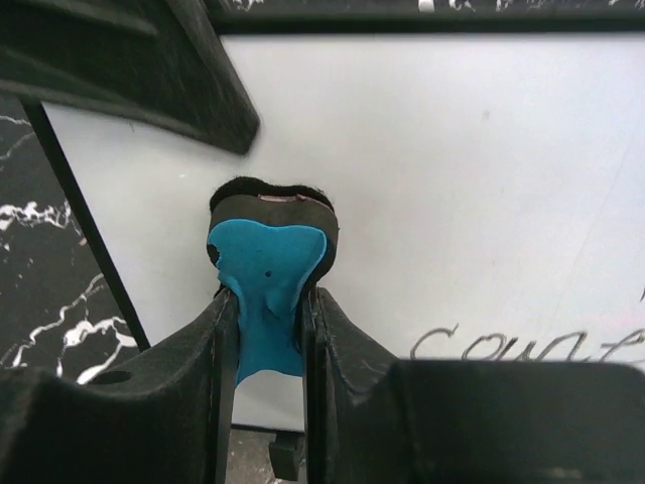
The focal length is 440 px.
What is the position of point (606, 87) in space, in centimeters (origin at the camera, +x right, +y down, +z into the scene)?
(6.8, -3.7, 10.9)

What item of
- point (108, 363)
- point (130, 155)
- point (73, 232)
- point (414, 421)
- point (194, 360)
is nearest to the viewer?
point (414, 421)

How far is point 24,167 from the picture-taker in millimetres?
308

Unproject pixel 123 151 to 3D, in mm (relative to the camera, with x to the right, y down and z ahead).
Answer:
(-59, -27, 125)

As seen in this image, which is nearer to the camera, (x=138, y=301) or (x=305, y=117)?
(x=305, y=117)

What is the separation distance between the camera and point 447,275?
0.500 feet

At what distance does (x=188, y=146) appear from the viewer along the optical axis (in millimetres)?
123

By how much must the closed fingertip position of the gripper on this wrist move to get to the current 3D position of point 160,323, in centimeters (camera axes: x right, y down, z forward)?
(-5.0, 1.5, 3.0)

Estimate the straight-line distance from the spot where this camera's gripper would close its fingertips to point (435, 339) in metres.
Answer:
0.07

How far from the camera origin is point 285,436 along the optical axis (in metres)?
0.25

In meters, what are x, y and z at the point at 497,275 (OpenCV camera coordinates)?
(0.059, 0.012, 0.152)

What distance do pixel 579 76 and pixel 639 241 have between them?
6.3 centimetres

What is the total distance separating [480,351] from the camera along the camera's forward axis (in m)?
0.18

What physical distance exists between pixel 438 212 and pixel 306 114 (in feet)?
0.17

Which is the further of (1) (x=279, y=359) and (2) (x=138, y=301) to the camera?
(2) (x=138, y=301)

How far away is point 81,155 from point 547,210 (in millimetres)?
140

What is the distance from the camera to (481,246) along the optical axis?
0.14m

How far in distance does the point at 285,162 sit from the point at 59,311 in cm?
23.6

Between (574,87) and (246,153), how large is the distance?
0.08 m

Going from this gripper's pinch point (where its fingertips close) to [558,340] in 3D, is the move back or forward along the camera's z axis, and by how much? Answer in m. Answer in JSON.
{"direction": "forward", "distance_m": 0.026}

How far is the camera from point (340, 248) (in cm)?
14.6

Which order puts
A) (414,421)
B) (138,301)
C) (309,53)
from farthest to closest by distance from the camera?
1. (138,301)
2. (309,53)
3. (414,421)

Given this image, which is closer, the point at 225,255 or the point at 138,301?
the point at 225,255

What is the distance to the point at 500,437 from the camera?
32 millimetres

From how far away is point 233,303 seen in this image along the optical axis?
0.12 metres

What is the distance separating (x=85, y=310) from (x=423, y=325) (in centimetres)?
22.5

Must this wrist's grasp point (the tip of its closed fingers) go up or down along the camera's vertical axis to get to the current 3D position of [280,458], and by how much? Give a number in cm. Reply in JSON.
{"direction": "down", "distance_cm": 10.5}
